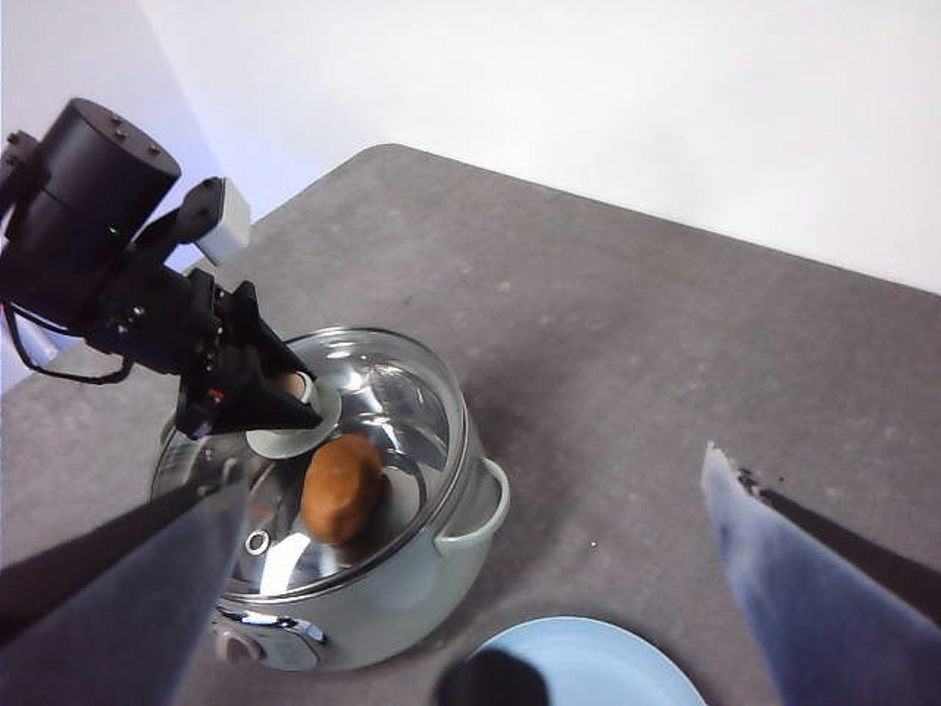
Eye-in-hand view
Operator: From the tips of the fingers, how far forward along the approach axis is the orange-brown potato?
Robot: About 12.6 inches.
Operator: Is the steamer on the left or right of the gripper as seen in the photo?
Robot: Confirmed: left.
